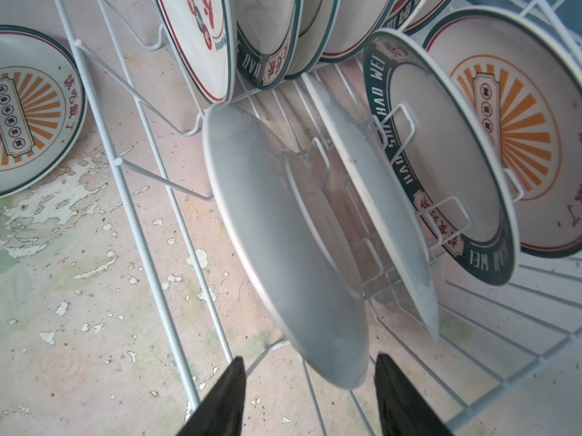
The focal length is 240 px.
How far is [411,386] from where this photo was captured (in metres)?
0.070

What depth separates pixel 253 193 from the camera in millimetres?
96

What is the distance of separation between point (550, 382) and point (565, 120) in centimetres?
25.9

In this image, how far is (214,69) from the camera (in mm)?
222

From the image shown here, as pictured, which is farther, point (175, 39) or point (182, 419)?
point (175, 39)

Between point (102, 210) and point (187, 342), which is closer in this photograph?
point (187, 342)

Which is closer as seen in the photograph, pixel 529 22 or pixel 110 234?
pixel 529 22

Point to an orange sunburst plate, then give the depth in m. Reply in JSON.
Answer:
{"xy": [526, 131], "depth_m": 0.153}

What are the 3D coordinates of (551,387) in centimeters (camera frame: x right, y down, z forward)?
(26.5, 16.1, 22.4)

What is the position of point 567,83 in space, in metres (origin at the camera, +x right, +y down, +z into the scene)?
(0.134, -0.061, 0.112)

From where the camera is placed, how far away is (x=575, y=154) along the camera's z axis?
0.124 meters

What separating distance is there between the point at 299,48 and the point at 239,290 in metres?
0.217

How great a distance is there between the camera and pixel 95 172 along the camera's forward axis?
0.274m

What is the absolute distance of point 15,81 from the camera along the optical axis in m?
0.294

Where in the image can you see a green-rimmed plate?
[444,169]

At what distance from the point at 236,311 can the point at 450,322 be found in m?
0.216

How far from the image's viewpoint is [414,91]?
0.550 ft

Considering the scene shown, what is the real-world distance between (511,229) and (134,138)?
0.333m

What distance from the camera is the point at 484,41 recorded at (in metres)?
0.148
